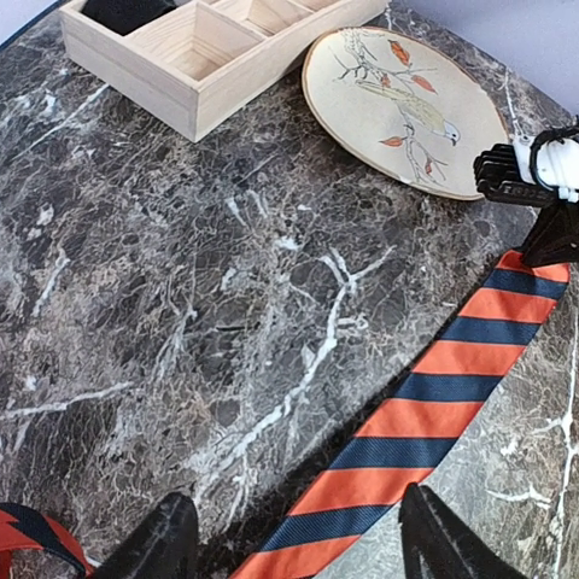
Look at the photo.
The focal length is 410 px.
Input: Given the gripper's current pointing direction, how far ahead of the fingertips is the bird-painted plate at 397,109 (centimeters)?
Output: 30 cm.
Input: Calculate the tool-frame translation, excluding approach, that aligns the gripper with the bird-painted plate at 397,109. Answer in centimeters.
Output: Right 9 cm, up 10 cm.
